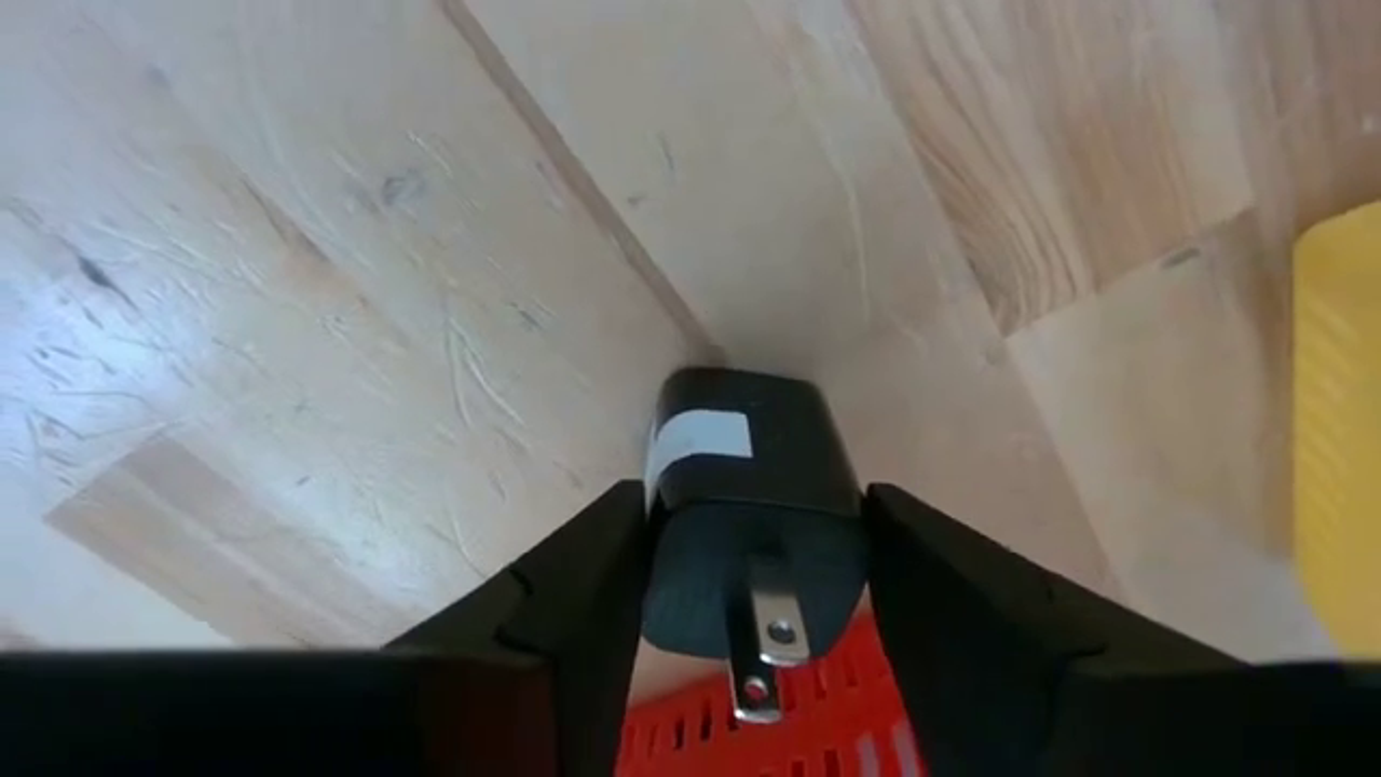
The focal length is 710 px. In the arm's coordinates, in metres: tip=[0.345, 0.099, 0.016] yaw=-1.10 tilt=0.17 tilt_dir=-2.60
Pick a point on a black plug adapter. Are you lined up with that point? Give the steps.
Black plug adapter: at (743, 486)
Where the gripper would land: (759, 511)
Gap right in the image ~ -0.004 m
Gap up in the image ~ 0.011 m
Image right, in the arm's axes = (cos(yaw), sin(yaw)) = (cos(-1.10), sin(-1.10)) = (0.454, -0.891)
Image up, in the arm's axes = (-sin(yaw), cos(yaw)) = (0.891, 0.454)
Move = gap right * image right + gap up * image up = -0.004 * (0.454, -0.891) + 0.011 * (0.891, 0.454) = (0.008, 0.009) m
Target = tip + move = (0.345, 0.099) + (0.008, 0.009) = (0.353, 0.108) m
Length of the move = sqrt(0.008**2 + 0.009**2) = 0.012 m
Lined up (within 0.02 m)? 0.012 < 0.02, so yes
